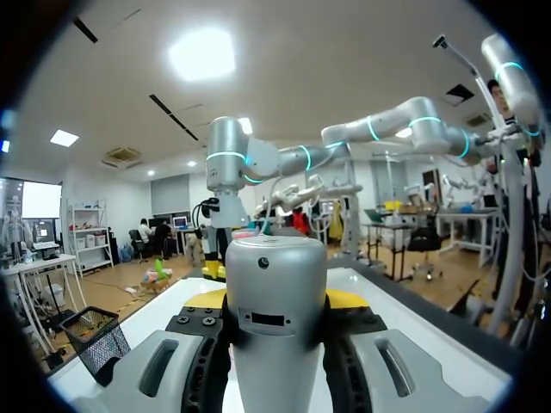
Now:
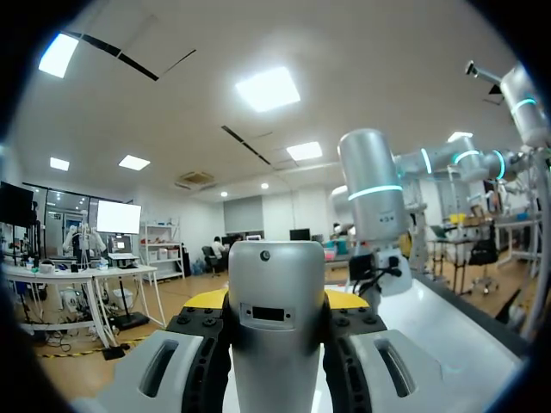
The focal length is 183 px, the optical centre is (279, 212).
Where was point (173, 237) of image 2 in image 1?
[100, 221]
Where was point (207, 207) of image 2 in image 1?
[134, 187]
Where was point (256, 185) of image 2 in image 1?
[183, 163]
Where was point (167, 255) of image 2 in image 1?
[94, 241]
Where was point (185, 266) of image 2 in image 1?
[113, 253]
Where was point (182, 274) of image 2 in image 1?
[110, 261]
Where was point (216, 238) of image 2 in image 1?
[143, 221]
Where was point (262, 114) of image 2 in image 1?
[193, 84]
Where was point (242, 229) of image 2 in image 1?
[169, 210]
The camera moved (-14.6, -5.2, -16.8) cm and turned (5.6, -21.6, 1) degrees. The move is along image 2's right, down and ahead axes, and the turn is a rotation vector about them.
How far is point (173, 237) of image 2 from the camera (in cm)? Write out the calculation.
In image 1: (100, 221)
Lens distortion: too large to triangulate
Depth by eye ≈ 454.2 cm
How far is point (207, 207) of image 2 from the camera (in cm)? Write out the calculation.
In image 1: (134, 187)
Lens distortion: too large to triangulate
Depth by eye ≈ 573.1 cm
